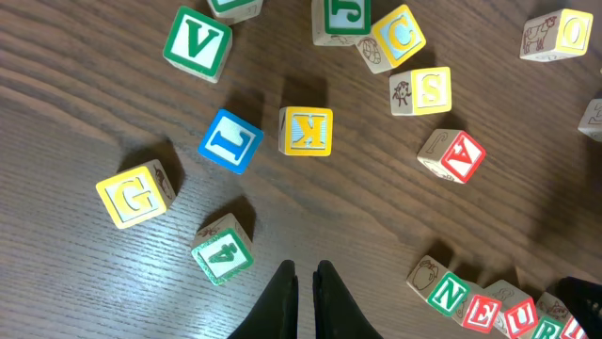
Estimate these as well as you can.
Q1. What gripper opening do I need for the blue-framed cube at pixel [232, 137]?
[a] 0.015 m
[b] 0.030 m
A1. [b] 0.030 m

